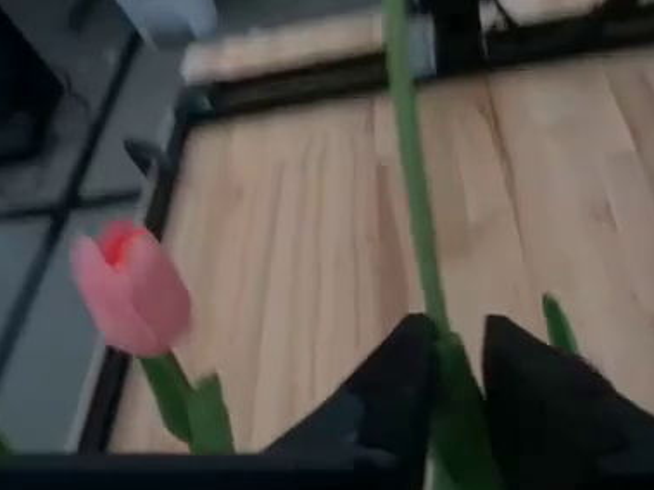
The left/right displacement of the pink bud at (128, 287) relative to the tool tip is 0.095 m left.
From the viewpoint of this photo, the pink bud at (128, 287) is 0.166 m away.
